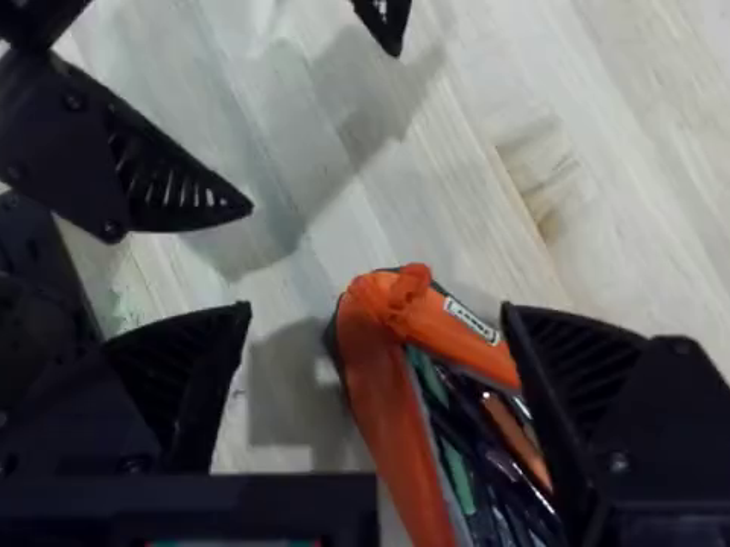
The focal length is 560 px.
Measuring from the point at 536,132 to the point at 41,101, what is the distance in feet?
0.955

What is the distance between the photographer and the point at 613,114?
1.204 feet

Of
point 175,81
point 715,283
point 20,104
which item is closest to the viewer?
point 20,104

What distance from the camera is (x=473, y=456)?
0.318m

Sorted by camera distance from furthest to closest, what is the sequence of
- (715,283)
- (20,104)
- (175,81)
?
(175,81)
(715,283)
(20,104)

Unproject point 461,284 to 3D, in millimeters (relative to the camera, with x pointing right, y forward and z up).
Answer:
(63, 362, -7)

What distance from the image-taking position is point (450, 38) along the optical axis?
1.231 feet

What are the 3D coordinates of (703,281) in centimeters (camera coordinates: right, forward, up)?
(21.8, 35.6, -0.5)

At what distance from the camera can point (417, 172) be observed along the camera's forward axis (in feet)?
1.209

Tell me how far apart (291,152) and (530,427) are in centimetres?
22.9

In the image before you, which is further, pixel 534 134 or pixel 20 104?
pixel 534 134

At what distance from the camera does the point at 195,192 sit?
230 mm

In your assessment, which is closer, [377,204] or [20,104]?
[20,104]

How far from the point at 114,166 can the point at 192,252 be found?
0.179 metres

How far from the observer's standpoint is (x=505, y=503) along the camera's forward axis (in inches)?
12.77

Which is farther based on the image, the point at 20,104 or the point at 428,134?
the point at 428,134

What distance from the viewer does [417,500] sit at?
273mm

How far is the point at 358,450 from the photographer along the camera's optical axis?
35.6 centimetres

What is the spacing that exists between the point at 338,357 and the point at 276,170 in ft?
0.430

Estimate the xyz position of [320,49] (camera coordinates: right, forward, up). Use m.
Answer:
(-0.031, 0.378, 0.153)

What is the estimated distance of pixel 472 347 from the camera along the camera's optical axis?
0.274 metres

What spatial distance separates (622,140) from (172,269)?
1.017 ft

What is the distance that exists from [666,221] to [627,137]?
6.1cm
